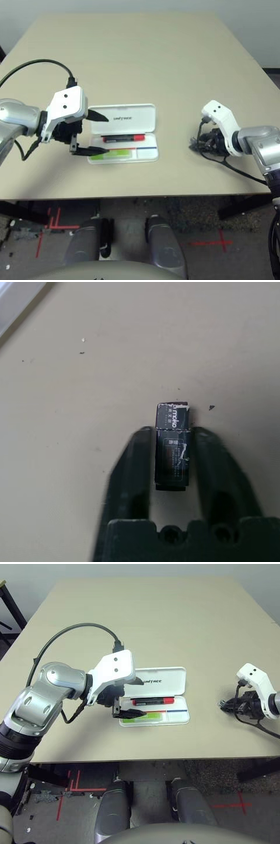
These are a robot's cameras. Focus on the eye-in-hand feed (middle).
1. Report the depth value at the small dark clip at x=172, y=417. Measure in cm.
The depth is 11.1 centimeters.
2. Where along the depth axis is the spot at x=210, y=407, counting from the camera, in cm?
Somewhere near 12.2 centimeters.
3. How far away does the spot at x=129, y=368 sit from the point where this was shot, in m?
Approximately 0.130 meters.
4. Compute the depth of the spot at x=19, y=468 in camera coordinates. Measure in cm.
Roughly 13.1 centimeters from the viewpoint.
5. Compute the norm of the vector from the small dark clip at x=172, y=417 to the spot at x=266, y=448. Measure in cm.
Estimated: 5.3 centimeters.
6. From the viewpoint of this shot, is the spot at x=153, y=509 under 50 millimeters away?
no
